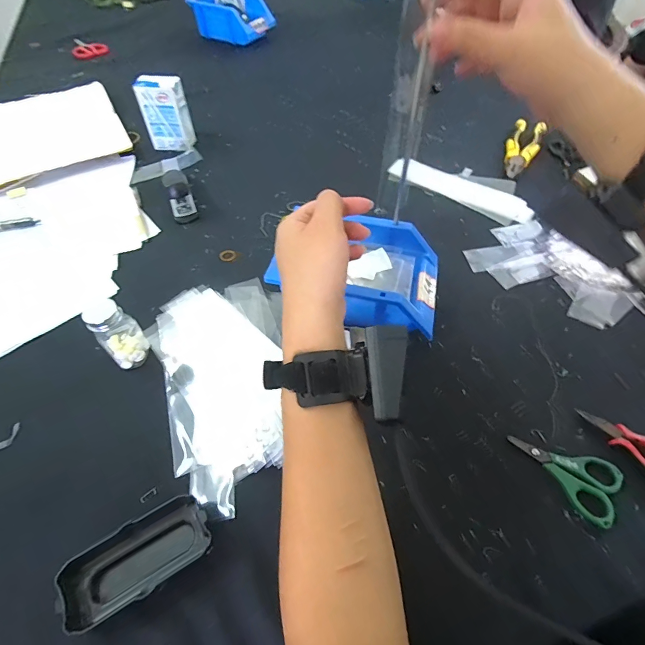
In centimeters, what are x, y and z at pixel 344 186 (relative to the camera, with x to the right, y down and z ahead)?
(3.6, -22.1, 62.1)

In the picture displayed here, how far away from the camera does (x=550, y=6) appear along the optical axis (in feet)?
0.85

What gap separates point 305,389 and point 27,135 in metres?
0.73

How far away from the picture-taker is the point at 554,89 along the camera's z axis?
10.56 inches

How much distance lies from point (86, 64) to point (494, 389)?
1.04 metres

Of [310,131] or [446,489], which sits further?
[310,131]

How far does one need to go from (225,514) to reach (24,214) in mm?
516

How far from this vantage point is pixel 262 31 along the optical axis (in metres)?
0.95

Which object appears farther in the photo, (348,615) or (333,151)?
(333,151)

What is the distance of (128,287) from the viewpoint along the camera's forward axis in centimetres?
48.0

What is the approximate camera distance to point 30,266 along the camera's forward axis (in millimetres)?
484

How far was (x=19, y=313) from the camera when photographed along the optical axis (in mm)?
443

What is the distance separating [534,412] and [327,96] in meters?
0.71

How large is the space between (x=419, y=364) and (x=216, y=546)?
0.859 feet

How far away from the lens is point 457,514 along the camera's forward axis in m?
0.34

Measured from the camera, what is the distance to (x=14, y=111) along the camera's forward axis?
0.71 m

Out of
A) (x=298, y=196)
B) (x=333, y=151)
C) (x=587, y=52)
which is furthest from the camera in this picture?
(x=333, y=151)

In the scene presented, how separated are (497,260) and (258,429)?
0.39 metres

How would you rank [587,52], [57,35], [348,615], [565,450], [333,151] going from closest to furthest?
[348,615]
[587,52]
[565,450]
[333,151]
[57,35]

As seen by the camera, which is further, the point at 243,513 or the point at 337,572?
the point at 243,513

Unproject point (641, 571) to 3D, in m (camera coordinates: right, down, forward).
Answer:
(0.256, 0.200, 0.306)

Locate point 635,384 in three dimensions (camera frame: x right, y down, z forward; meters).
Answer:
(0.336, 0.067, 0.409)

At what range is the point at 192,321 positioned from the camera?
45.0 cm
